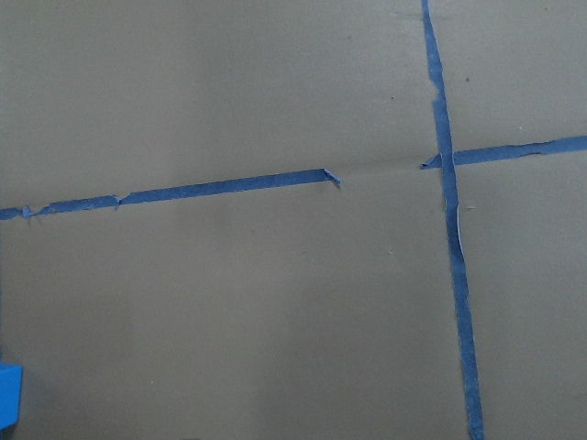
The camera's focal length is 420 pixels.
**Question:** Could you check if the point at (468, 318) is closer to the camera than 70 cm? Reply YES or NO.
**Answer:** YES

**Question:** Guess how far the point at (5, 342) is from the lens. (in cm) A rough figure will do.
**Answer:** 37

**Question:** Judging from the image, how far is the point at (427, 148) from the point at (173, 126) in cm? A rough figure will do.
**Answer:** 21

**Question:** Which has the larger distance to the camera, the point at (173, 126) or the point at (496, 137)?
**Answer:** point at (173, 126)

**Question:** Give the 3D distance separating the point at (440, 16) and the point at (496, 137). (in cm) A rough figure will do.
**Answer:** 10

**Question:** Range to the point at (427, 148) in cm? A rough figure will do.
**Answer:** 31

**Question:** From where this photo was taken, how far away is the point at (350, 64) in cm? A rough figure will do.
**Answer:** 33

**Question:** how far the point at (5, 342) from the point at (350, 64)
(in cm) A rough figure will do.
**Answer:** 38

